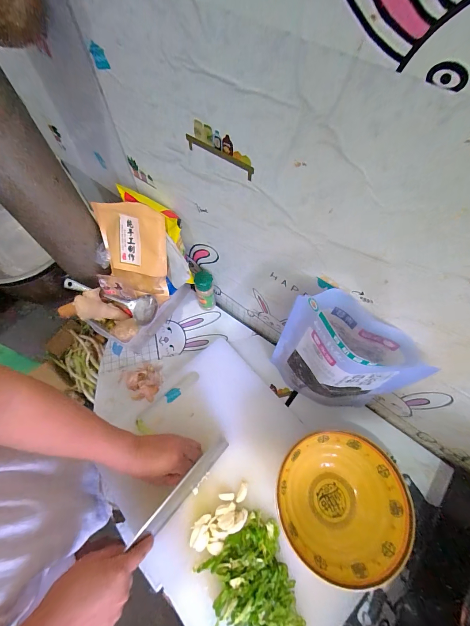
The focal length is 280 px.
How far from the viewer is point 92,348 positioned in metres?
1.18

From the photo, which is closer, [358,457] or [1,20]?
[1,20]

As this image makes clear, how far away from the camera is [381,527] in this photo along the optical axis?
1.329 ft

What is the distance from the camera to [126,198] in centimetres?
48.3

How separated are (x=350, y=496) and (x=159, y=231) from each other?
543mm

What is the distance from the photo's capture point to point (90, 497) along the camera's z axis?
0.48 metres

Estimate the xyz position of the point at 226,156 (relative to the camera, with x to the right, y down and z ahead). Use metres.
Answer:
(-0.009, -0.177, 0.315)

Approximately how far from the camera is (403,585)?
41.9 cm

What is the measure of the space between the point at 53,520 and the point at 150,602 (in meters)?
1.14

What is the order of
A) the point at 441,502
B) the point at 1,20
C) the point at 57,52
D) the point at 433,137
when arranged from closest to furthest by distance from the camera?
the point at 433,137 < the point at 1,20 < the point at 57,52 < the point at 441,502

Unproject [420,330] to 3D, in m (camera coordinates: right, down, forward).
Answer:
(0.207, 0.019, 0.310)

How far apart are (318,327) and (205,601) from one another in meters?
0.43

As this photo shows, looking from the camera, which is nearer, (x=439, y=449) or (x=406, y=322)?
(x=406, y=322)

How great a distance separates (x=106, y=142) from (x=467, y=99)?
49.7 cm

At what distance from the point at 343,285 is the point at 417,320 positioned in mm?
88

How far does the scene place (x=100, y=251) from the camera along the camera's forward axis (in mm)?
530

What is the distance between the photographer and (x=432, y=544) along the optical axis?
43.2 cm

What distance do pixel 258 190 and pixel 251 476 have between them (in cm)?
44.6

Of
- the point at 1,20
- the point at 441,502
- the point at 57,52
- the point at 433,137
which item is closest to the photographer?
the point at 433,137

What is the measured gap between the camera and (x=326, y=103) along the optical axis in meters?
0.21

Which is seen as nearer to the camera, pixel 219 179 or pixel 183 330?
pixel 219 179

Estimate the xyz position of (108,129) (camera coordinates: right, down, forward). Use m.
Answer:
(-0.201, -0.290, 0.439)

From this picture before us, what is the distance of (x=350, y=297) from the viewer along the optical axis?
0.35 metres
